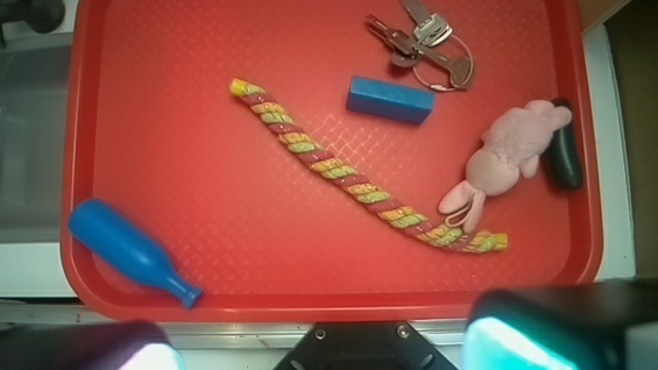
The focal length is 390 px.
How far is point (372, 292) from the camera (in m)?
0.294
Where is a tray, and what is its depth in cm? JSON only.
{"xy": [325, 277], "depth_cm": 29.4}
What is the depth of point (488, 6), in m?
0.319
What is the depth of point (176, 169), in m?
0.300
